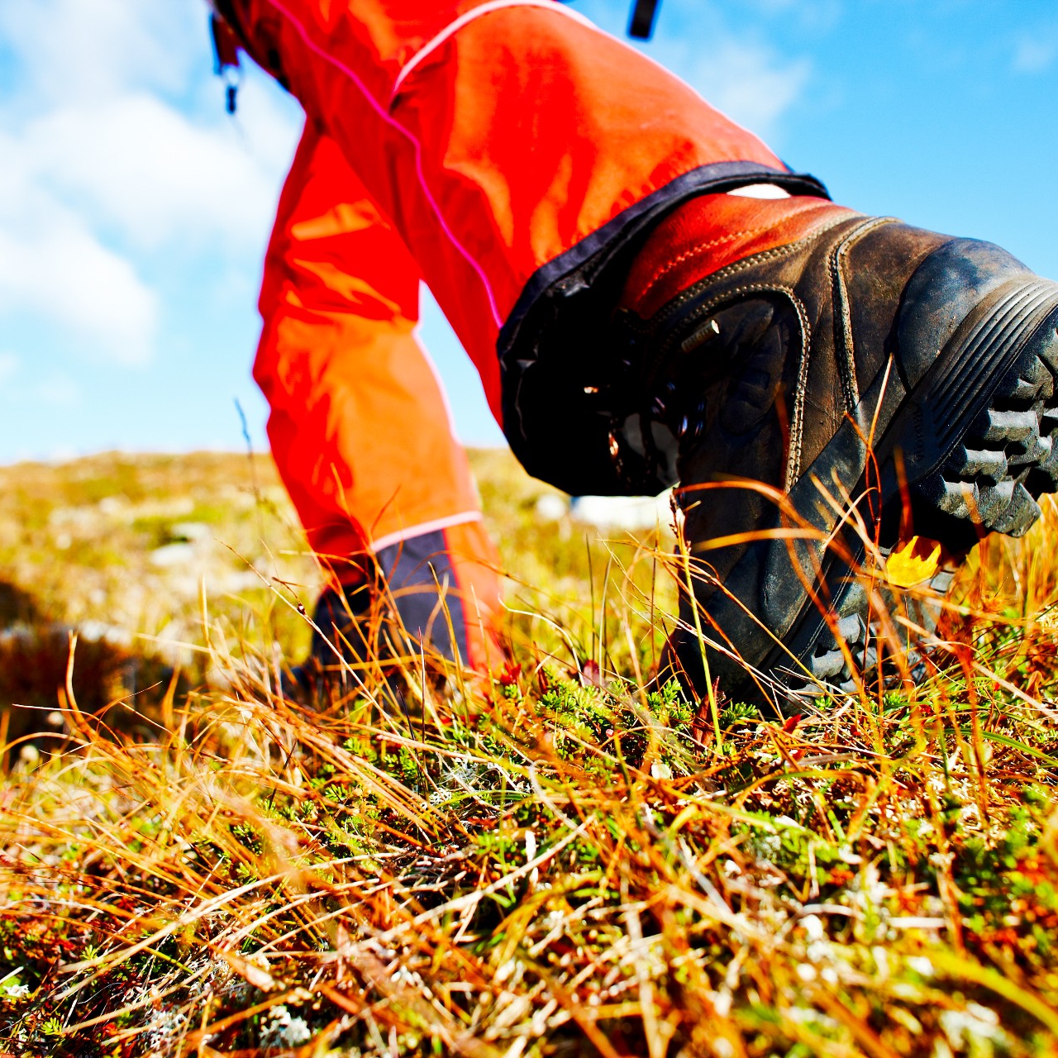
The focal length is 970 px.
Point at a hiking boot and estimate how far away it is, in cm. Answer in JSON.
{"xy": [849, 433], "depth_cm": 47.0}
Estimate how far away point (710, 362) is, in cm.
51.6
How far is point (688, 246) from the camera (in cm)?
51.4
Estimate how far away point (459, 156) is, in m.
0.543
